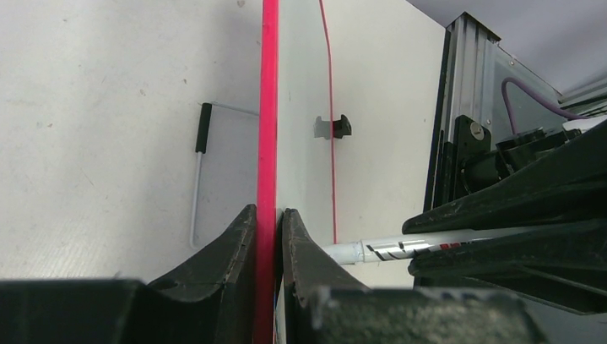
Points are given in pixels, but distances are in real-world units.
| straight-line distance the spot at (432, 237) to the spot at (103, 203) | 11.0 inches |
| farther object (the spot at (103, 203) | the spot at (432, 237)) | The spot at (103, 203) |
| the spot at (132, 222) camera range | 12.5 inches |
| 3D distance between the spot at (403, 30) and the spot at (43, 84) | 18.9 inches |
| the spot at (43, 84) depth | 12.2 inches |
| the spot at (403, 30) observed depth | 22.3 inches |
